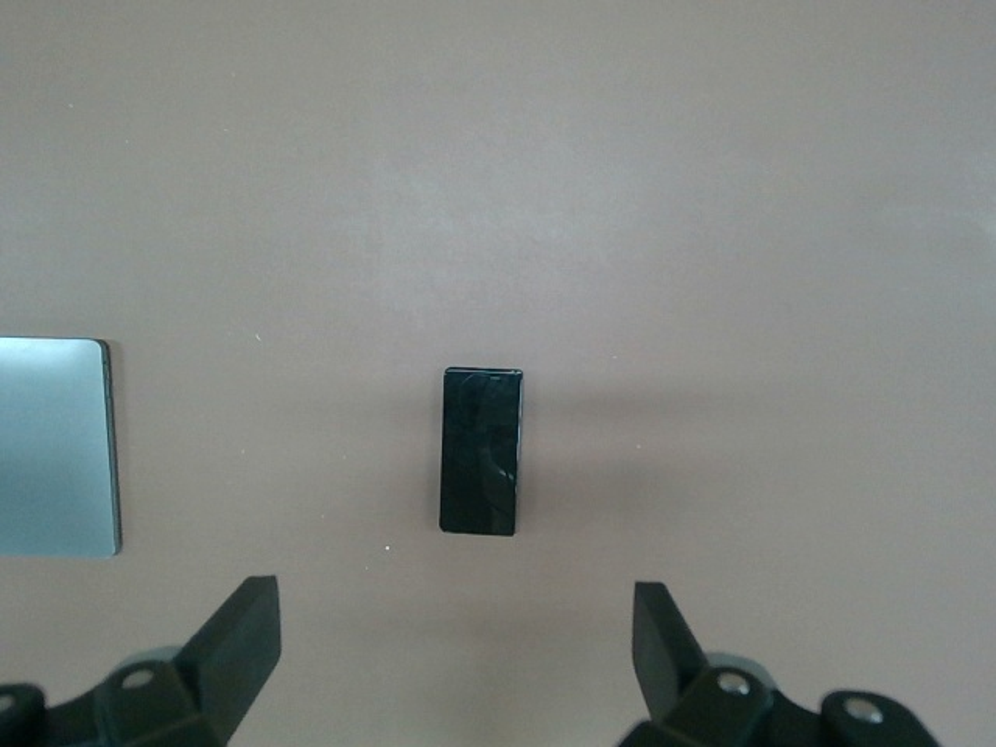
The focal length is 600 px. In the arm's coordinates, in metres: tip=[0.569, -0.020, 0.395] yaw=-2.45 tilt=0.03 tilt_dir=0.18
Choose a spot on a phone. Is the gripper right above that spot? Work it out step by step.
Phone: at (483, 397)
Spot straight below the gripper: (497, 397)
Error right in the image ~ -0.013 m
Error up in the image ~ 0.000 m
Image right, in the arm's axes = (cos(yaw), sin(yaw)) = (cos(-2.45), sin(-2.45)) = (-0.770, -0.638)
Image up, in the arm's axes = (-sin(yaw), cos(yaw)) = (0.638, -0.770)
Move = error right * image right + error up * image up = -0.013 * (-0.770, -0.638) + 0.000 * (0.638, -0.770) = (0.010, 0.008) m
Goal = tip + move = (0.569, -0.020) + (0.010, 0.008) = (0.579, -0.012) m
Length of the move = sqrt(0.010**2 + 0.008**2) = 0.013 m
Lined up (within 0.02 m)? 0.013 < 0.02, so yes
